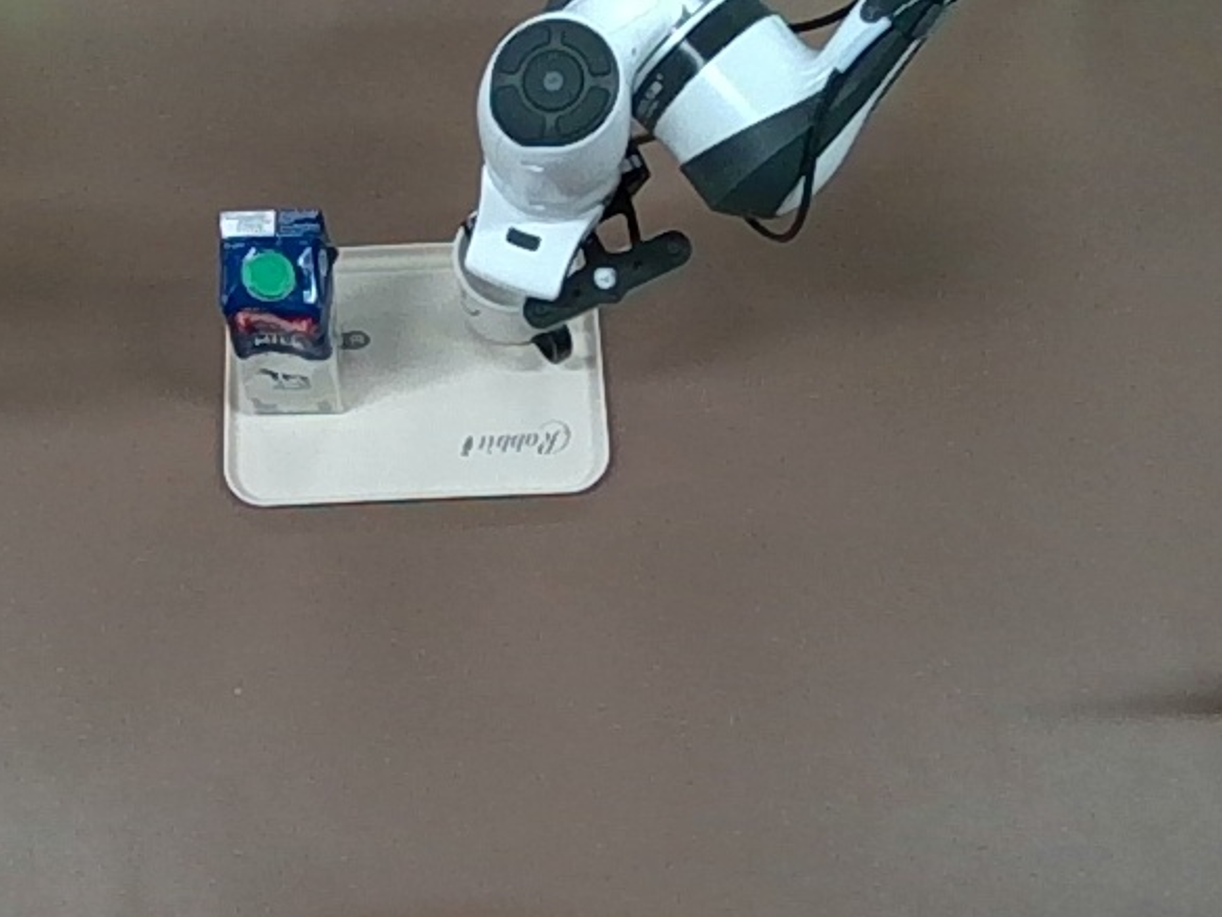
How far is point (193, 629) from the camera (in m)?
1.061
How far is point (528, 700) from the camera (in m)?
1.033
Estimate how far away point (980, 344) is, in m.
1.126
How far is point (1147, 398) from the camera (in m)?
1.108
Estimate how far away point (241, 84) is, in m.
1.231
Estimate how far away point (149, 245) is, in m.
1.176
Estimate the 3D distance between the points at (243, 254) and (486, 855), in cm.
46.5
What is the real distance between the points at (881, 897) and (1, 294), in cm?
83.3
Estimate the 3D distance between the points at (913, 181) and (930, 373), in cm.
17.5
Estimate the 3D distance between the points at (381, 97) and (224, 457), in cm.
35.4
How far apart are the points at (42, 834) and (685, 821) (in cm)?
46.9
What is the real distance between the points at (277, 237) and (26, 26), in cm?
47.1
